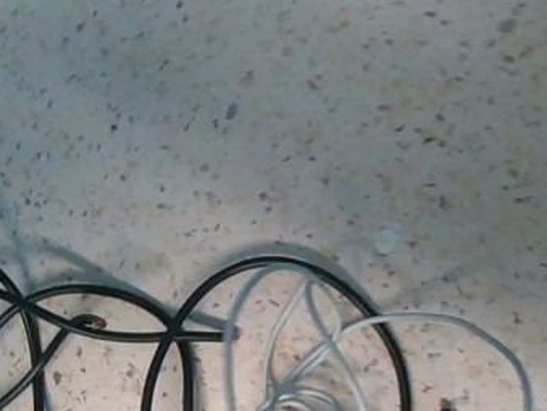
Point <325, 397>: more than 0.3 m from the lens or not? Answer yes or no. no
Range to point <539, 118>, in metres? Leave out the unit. 0.183
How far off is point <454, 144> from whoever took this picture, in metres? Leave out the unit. 0.188
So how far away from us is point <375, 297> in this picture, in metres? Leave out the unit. 0.185
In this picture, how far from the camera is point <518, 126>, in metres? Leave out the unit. 0.184
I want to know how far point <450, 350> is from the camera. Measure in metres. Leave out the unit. 0.178
